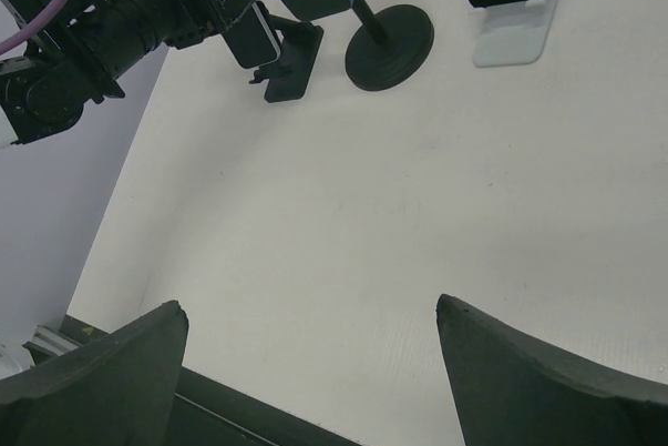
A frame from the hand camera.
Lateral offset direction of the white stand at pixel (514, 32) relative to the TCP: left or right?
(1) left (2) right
(2) right
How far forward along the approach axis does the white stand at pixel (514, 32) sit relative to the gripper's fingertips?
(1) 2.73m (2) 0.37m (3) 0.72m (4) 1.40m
(2) 0.37m
